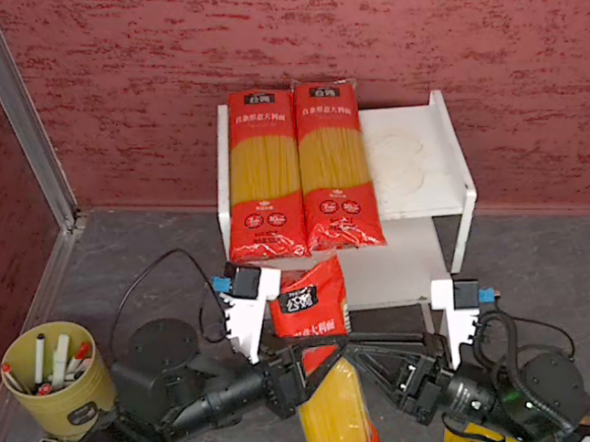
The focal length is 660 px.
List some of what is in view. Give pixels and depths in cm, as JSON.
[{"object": "yellow pen holder cup", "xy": [40, 361], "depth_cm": 89.7}]
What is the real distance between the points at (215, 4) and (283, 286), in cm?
51.8
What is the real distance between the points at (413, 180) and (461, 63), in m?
0.31
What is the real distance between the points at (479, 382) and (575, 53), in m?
0.60
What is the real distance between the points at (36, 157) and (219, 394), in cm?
75.6
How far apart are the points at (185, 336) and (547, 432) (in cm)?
33.9
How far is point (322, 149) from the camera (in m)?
0.80
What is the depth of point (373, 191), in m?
0.78
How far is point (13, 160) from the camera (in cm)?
109.0
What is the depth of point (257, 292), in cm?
62.1
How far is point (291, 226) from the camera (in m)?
0.72
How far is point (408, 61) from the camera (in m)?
1.01
